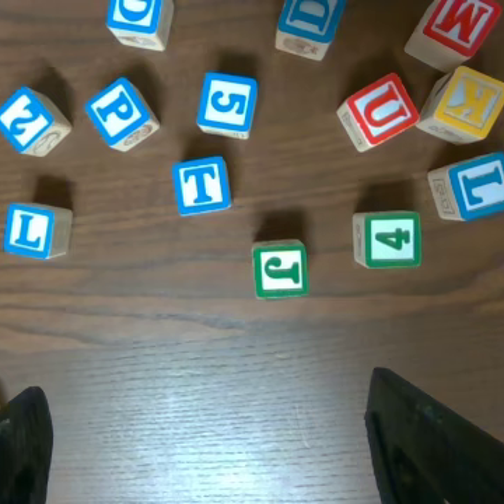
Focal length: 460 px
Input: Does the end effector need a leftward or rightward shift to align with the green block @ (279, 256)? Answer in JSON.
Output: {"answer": "right"}
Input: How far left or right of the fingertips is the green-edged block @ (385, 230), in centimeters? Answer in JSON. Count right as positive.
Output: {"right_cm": 10.4}
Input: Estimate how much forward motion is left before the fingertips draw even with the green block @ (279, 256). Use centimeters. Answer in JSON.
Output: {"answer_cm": 16.3}
